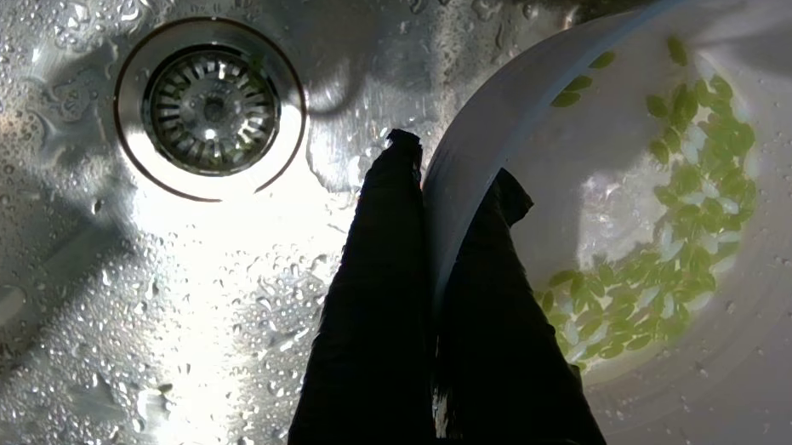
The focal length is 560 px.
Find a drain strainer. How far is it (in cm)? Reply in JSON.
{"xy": [207, 94], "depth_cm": 35.0}
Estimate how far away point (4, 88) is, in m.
0.326
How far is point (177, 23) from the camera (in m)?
0.332
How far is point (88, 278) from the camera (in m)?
0.371
